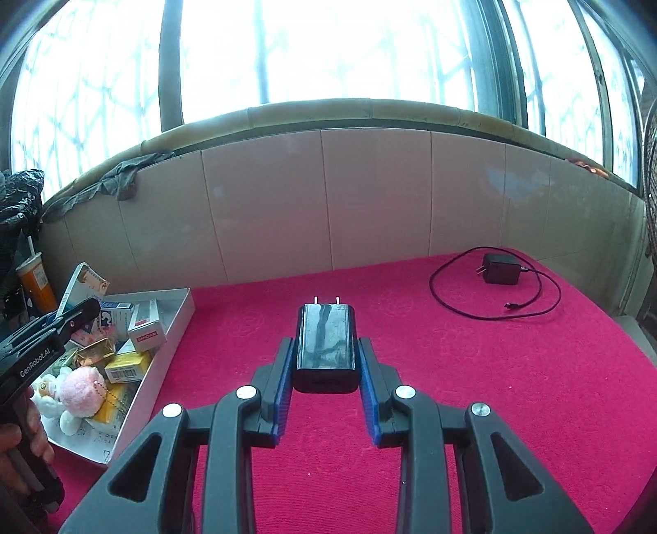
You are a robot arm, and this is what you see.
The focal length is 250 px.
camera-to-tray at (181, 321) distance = 0.323 m.
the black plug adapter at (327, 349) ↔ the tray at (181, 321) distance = 0.303 m.
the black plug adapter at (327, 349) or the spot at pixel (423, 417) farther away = The black plug adapter at (327, 349).
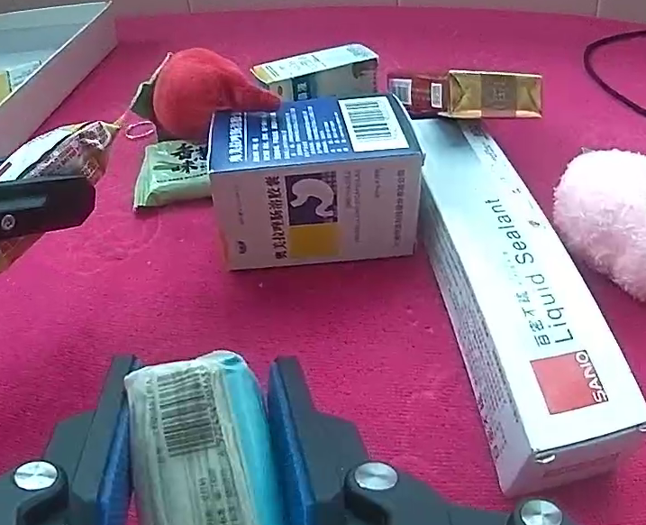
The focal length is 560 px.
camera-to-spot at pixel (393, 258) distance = 0.234 m.
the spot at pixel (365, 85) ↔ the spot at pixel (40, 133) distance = 0.215 m.
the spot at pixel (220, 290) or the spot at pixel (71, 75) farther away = The spot at pixel (71, 75).
